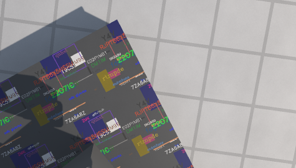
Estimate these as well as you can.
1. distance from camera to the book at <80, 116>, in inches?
Roughly 8.8 inches.
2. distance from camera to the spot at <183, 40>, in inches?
Roughly 10.2 inches.
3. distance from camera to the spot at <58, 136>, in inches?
Roughly 8.8 inches.
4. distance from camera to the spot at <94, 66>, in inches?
Roughly 8.7 inches.
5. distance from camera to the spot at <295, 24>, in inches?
Roughly 10.6 inches.
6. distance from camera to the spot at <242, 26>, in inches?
Roughly 10.4 inches.
